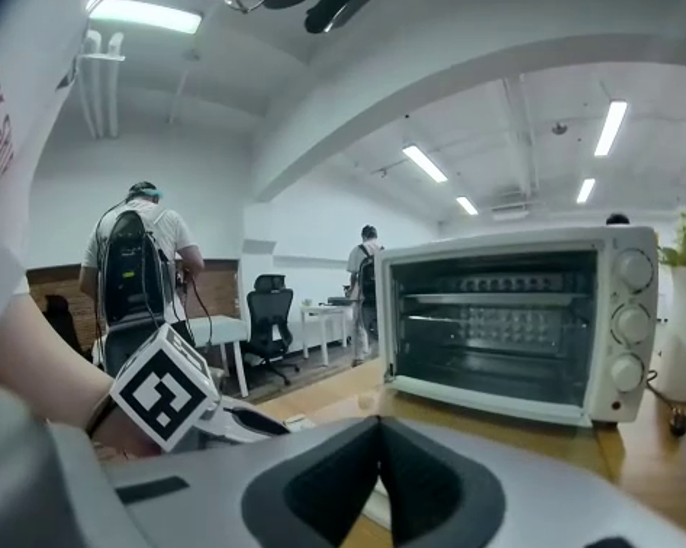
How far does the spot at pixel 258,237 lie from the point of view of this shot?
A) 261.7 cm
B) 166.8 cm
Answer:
A) 261.7 cm
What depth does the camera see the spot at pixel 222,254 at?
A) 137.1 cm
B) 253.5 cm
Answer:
B) 253.5 cm
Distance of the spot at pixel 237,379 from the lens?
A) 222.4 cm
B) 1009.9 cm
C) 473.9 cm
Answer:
A) 222.4 cm
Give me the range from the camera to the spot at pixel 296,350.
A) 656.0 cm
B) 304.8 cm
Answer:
B) 304.8 cm
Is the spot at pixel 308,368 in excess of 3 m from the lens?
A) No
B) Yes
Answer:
A) No
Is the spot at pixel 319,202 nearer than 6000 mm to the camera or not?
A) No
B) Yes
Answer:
B) Yes
